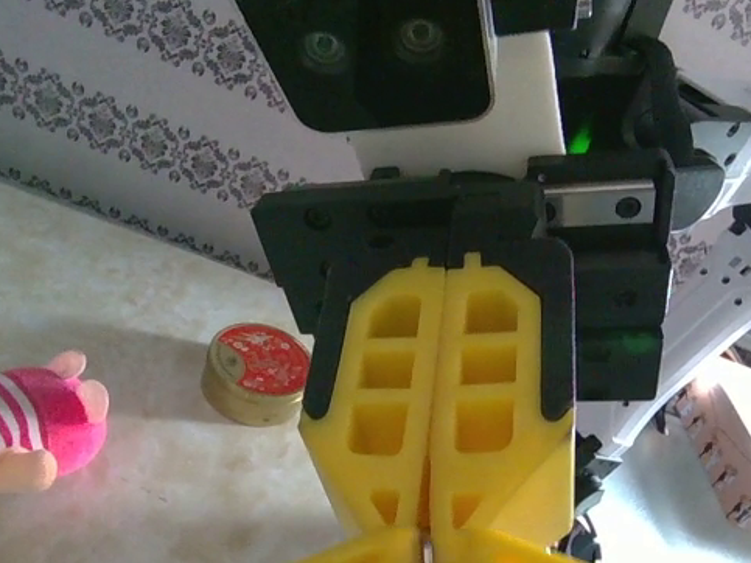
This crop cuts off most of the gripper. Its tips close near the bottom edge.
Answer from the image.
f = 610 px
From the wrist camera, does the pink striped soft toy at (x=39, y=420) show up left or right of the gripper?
left
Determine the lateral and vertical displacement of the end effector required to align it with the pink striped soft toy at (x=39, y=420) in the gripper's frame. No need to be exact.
You'd move 26cm left and 15cm down.
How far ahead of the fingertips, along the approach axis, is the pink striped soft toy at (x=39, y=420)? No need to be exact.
Something like 26cm.
